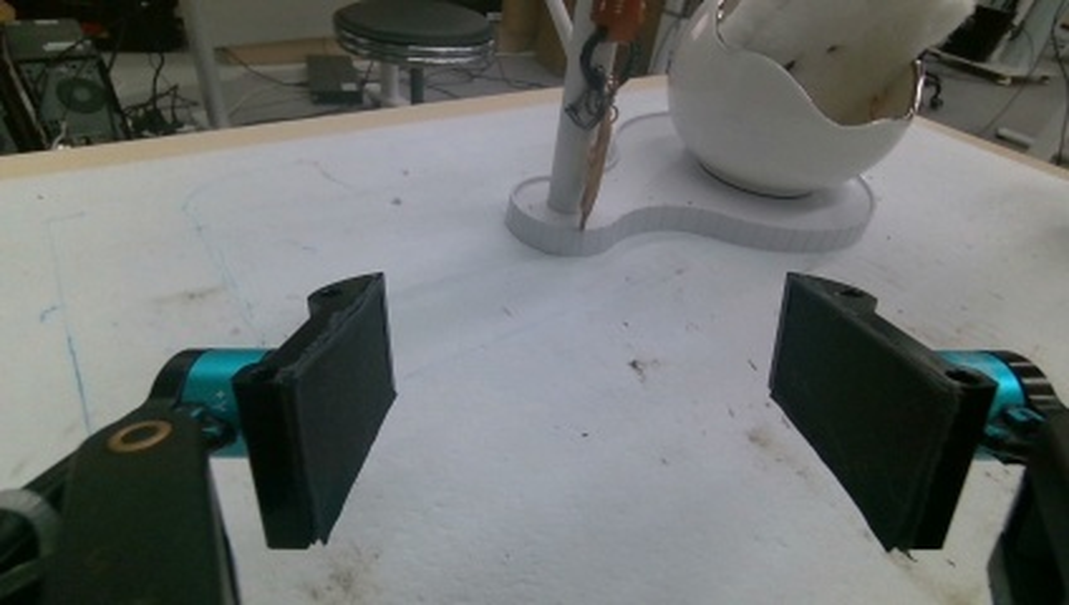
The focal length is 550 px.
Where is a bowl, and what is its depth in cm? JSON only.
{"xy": [755, 129], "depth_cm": 28.5}
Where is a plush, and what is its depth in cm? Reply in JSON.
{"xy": [843, 44], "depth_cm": 29.3}
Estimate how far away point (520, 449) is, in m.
0.18
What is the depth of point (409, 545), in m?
0.15
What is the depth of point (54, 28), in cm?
128.4
